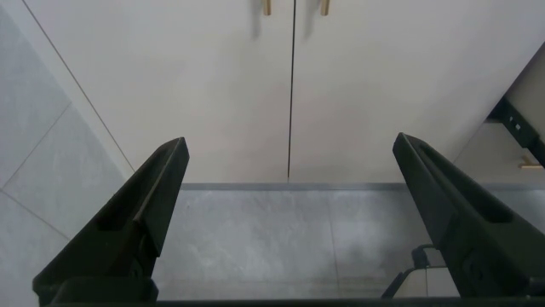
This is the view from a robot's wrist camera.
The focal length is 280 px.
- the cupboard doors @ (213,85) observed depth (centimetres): 49.2
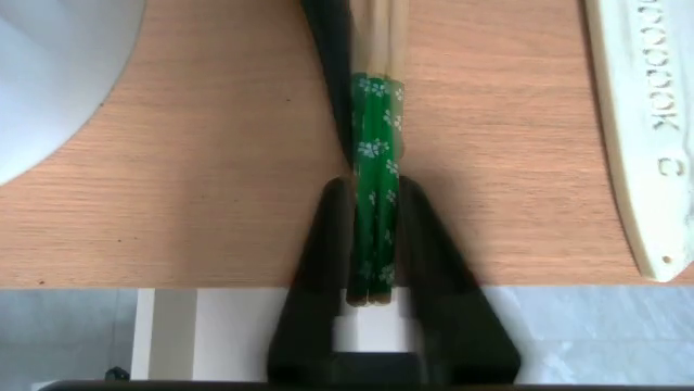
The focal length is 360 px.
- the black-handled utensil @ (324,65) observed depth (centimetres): 14.0
